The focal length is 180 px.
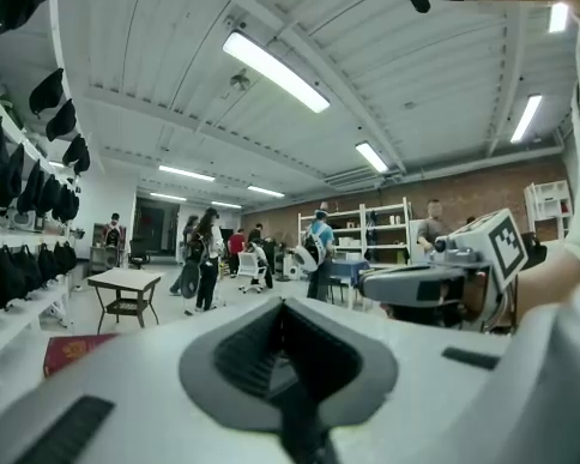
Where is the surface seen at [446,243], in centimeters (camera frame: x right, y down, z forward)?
(19.1, 2.0, 18.4)

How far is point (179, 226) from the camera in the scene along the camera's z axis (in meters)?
5.02

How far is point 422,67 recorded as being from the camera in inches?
49.24

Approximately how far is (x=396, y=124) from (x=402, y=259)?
2.65m

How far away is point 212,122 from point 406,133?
128.38 inches

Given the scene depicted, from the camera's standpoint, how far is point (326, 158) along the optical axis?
3.71 meters

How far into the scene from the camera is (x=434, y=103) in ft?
5.75

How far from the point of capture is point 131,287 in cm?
129.6

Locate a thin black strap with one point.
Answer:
(301, 437)

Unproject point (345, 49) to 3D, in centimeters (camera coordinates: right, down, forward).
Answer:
(56.7, -175.7, 120.7)

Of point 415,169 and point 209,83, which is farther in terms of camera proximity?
point 415,169

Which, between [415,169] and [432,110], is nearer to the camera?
[432,110]

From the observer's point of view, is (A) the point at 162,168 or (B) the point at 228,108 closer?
(B) the point at 228,108

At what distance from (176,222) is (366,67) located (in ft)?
19.51

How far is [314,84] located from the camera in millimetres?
1698

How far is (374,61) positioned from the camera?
1.30m

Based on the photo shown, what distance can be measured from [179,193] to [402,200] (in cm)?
612.5

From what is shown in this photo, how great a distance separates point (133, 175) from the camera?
382.6 centimetres
